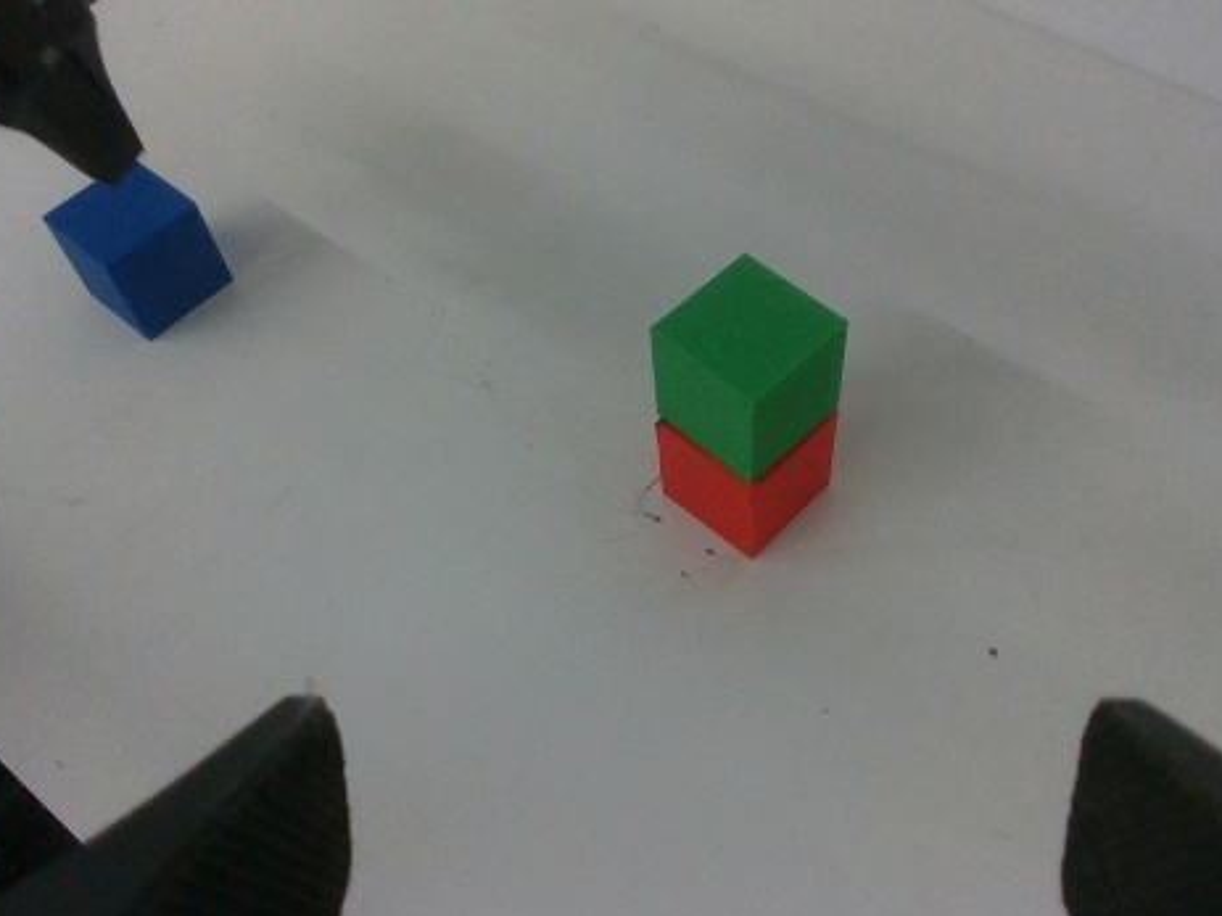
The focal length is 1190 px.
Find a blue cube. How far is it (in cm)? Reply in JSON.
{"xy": [141, 252], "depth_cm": 54.7}
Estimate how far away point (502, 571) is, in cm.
48.7
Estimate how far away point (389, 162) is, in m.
0.633
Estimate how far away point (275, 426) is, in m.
0.535
